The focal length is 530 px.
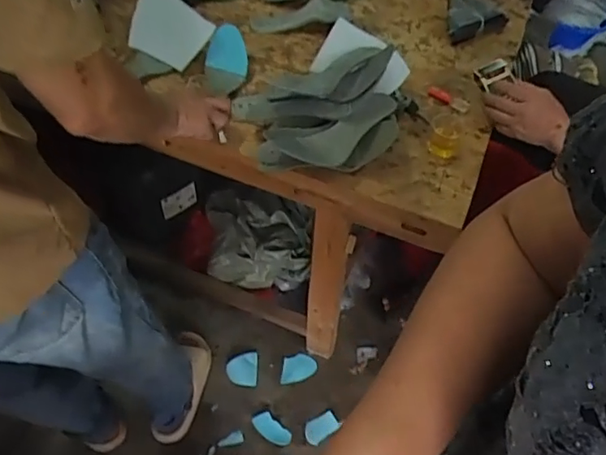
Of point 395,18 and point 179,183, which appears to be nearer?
point 395,18

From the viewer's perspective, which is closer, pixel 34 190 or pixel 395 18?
pixel 34 190

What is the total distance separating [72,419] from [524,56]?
1.441 m

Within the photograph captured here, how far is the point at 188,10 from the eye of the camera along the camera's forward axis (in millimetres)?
991

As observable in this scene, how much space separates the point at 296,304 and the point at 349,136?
0.711 metres

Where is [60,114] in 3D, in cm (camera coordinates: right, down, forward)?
(-25.8, -12.0, 56.7)

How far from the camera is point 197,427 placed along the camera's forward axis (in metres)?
1.306

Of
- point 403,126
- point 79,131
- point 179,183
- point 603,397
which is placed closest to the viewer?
point 603,397

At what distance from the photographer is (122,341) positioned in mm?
923

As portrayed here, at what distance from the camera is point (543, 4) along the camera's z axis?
1.980 metres

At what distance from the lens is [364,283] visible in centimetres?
141.4

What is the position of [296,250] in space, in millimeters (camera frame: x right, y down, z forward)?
(-18, 60, 1393)

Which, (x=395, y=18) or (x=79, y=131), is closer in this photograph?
(x=79, y=131)

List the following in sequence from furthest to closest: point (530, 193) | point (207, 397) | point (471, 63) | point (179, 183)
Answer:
point (179, 183) → point (207, 397) → point (471, 63) → point (530, 193)

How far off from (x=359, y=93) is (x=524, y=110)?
287mm

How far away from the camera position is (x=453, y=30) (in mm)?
1117

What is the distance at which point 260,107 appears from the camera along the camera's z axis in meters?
0.941

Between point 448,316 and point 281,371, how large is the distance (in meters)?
1.134

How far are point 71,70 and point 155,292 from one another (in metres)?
1.013

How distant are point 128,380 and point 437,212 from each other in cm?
67.3

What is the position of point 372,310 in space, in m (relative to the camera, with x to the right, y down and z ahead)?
(0.191, 0.229, 1.470)

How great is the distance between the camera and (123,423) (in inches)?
51.03

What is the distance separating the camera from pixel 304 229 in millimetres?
1435
